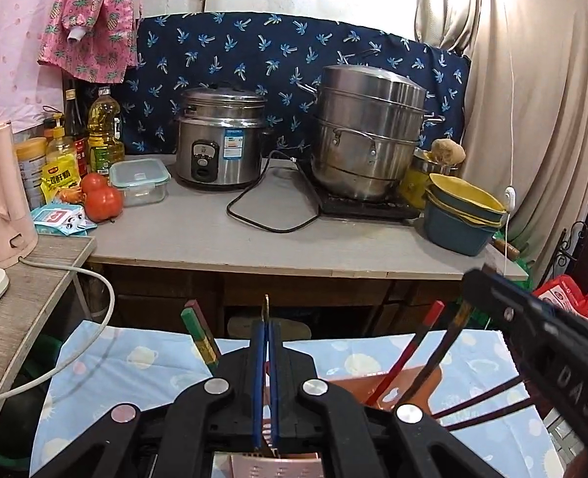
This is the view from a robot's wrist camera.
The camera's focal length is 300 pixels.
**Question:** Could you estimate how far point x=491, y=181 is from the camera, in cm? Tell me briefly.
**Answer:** Point x=491, y=181 appears at a camera distance of 96.9 cm.

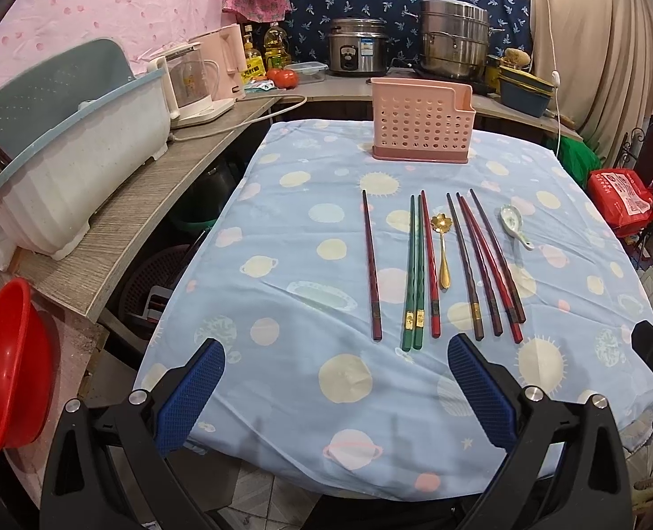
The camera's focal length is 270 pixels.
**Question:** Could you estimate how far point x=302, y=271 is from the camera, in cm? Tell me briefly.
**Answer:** Point x=302, y=271 appears at a camera distance of 30.5 cm.

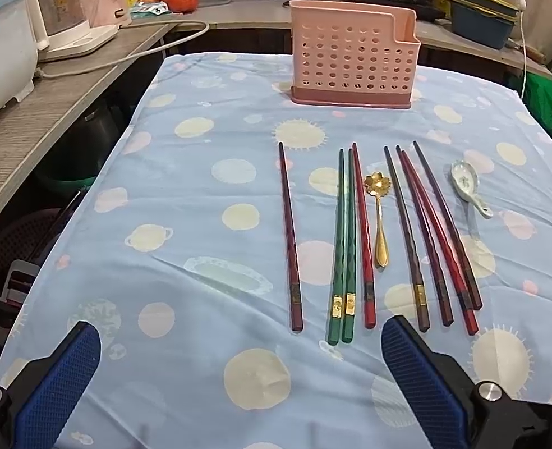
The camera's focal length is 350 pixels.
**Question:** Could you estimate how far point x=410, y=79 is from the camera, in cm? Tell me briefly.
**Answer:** Point x=410, y=79 appears at a camera distance of 45.6 cm.

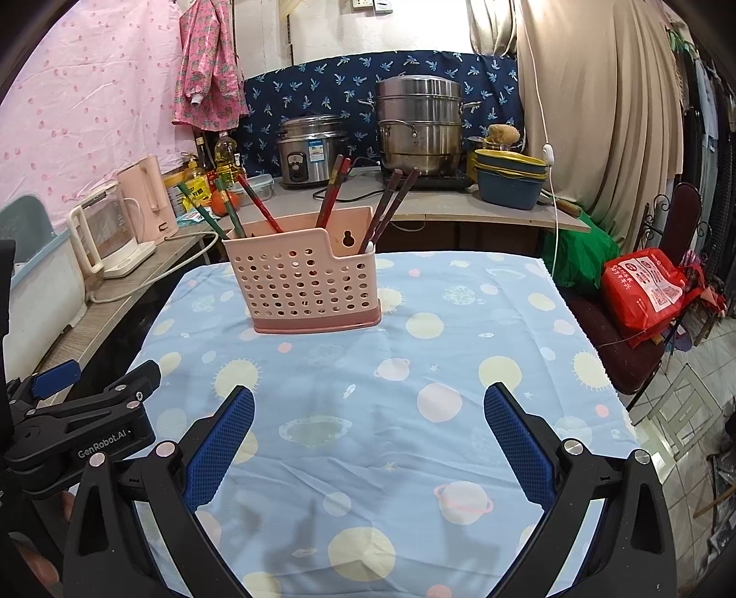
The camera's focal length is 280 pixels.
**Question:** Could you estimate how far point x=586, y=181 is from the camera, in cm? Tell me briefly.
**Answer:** Point x=586, y=181 appears at a camera distance of 85.3 cm.

